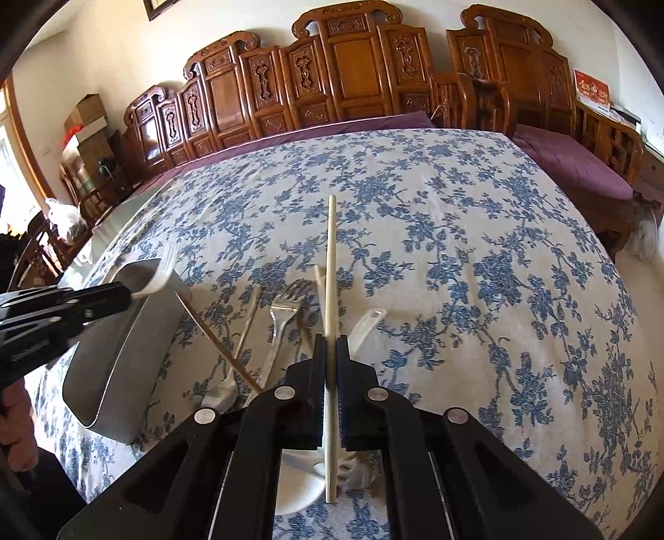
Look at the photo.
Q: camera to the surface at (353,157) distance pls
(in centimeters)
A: Around 43.2 centimeters.
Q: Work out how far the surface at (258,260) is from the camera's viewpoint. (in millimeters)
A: Around 288 millimeters.
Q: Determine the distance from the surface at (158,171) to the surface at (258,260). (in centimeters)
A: Around 176.1 centimeters, point to point.
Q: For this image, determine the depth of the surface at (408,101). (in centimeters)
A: I'd say 91.8 centimeters.
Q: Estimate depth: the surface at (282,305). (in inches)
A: Roughly 8.7 inches.
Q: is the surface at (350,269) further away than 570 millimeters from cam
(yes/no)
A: No.
